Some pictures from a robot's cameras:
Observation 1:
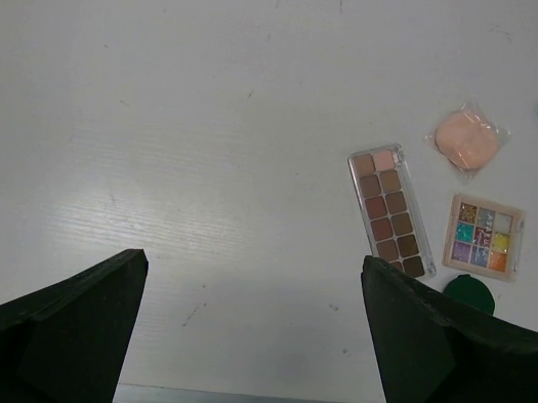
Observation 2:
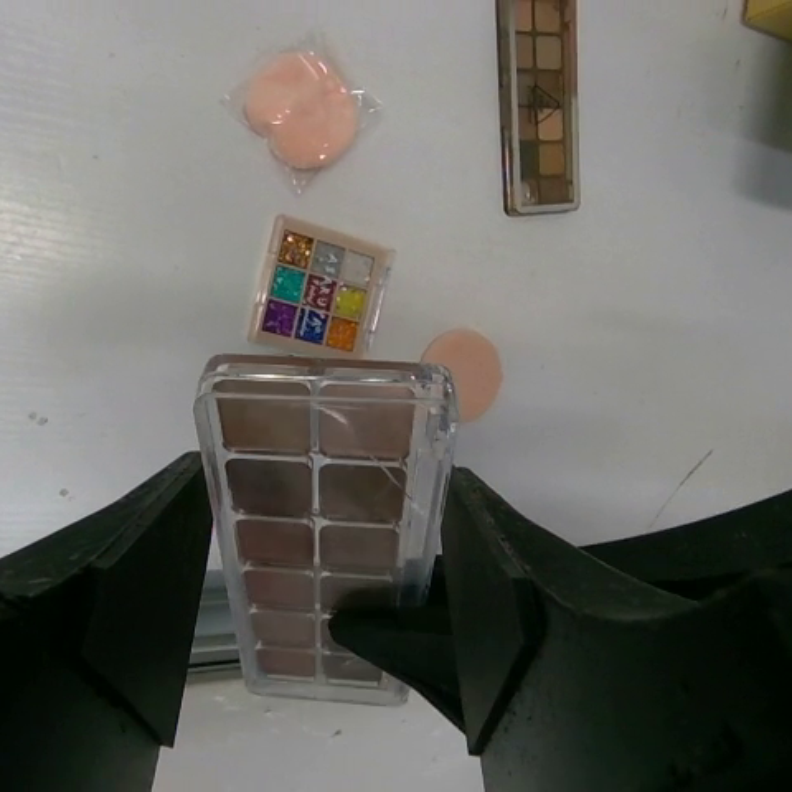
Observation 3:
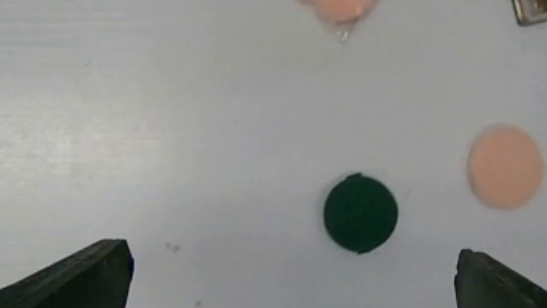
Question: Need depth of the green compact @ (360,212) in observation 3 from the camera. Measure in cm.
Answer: Around 41.6 cm

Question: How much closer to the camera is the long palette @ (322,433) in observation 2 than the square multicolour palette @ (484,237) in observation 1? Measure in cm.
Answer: 25.4 cm

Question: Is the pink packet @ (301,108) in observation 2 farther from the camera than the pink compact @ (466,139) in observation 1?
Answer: No

